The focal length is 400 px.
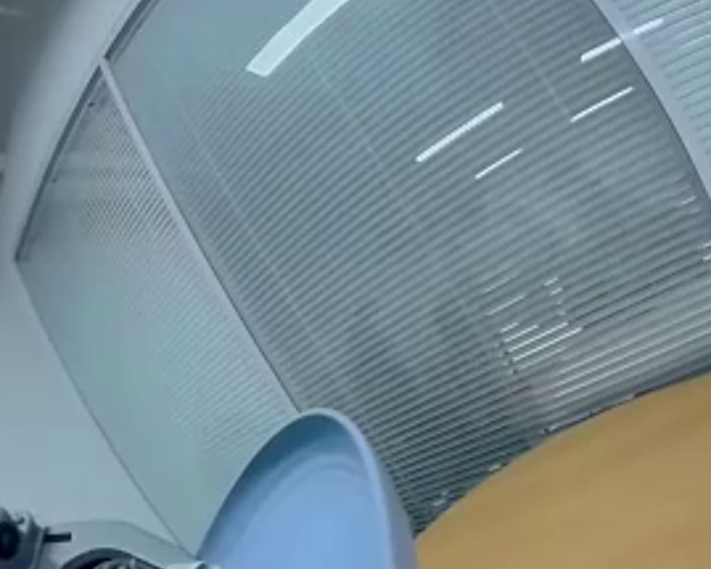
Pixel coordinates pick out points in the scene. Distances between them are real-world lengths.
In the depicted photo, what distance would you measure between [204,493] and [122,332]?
678mm

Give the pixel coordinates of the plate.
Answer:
[342, 520]

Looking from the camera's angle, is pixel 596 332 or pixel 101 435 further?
pixel 101 435

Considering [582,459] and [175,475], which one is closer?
[582,459]

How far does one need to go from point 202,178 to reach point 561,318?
1.00 m

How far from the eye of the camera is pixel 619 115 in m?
0.67

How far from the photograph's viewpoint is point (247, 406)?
1183 millimetres

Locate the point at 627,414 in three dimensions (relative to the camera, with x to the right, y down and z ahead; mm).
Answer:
(522, 222, 624)

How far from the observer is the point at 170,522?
1540mm

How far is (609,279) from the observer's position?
0.71 meters

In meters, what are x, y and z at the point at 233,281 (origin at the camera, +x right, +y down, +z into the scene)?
(-0.338, -0.015, 1.140)

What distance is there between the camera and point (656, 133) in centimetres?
64.5

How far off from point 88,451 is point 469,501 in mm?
1759

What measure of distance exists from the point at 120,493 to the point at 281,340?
4.146 feet

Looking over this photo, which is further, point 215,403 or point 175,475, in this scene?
point 175,475

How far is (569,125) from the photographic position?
0.72m

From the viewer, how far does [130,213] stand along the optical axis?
130.6cm

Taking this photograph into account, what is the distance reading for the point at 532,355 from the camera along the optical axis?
31.12 inches
